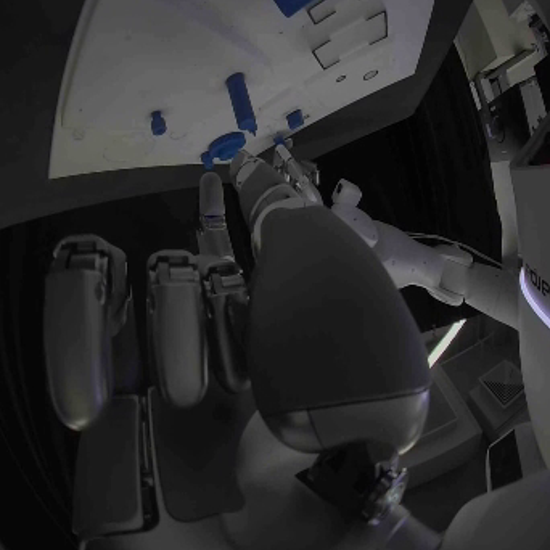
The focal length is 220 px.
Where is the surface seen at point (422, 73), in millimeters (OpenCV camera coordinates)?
(271, -271, 258)

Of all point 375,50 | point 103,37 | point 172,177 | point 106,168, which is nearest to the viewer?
point 103,37

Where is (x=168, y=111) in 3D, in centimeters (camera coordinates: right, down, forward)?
(-9.2, -11.1, 14.7)

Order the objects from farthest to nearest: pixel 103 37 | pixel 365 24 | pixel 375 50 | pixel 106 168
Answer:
1. pixel 106 168
2. pixel 375 50
3. pixel 365 24
4. pixel 103 37

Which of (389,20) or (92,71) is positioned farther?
(389,20)

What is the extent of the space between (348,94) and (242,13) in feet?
0.785

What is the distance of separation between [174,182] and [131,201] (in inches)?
3.90

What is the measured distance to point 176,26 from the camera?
74 mm

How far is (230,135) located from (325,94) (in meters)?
0.147

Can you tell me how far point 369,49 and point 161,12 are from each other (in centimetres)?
21.1

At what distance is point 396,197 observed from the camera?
104.2 centimetres

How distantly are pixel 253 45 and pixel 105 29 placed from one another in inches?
4.43

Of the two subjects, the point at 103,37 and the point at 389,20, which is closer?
the point at 103,37

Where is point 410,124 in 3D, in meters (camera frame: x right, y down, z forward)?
(0.784, -0.641, 0.945)

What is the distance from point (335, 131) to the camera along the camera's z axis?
1.607 ft

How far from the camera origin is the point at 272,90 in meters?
0.211

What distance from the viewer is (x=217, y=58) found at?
113mm

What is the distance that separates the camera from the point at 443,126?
916 mm

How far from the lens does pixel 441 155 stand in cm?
95.6

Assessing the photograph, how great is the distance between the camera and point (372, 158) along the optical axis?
990mm

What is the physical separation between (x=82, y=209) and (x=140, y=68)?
0.316 meters

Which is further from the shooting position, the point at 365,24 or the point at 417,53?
the point at 417,53

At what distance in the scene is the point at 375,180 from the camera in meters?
1.016
